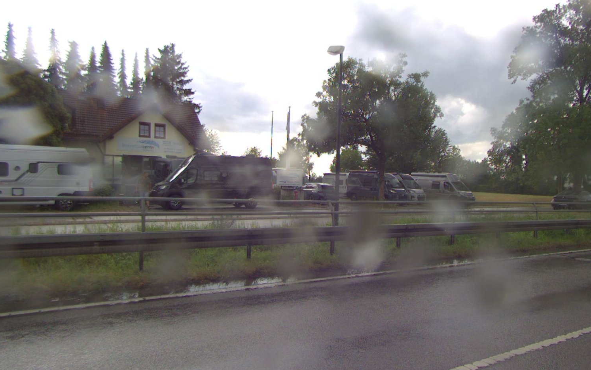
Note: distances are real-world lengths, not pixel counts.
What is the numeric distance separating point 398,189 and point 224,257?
2352cm

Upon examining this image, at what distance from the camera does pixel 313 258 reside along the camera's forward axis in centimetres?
795

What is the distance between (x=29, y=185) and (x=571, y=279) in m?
18.1

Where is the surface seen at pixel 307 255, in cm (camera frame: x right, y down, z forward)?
(26, 137, 789)

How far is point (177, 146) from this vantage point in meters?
31.9

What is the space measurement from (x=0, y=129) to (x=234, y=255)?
16428mm

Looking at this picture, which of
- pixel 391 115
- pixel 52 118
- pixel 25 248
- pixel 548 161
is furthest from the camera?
pixel 548 161

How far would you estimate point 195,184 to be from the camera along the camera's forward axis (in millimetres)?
19476

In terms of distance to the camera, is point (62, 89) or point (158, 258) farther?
point (62, 89)

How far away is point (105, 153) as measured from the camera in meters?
29.3

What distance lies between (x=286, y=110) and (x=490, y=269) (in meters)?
18.9

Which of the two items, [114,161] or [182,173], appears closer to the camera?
[182,173]

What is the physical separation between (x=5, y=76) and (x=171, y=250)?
15885 mm

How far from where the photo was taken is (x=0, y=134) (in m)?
18.0

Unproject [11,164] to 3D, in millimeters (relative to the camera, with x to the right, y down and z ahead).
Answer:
(-11162, -781, 15619)

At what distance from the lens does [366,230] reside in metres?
8.73

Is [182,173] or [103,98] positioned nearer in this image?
[182,173]

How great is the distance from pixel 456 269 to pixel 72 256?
29.1ft

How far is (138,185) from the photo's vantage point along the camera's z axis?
18668mm

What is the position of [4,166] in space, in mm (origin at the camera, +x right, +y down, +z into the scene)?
(-11321, -667, 15446)

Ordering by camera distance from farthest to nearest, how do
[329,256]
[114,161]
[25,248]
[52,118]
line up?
[114,161], [52,118], [329,256], [25,248]

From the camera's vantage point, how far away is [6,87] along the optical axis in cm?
1815

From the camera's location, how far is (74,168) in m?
16.8
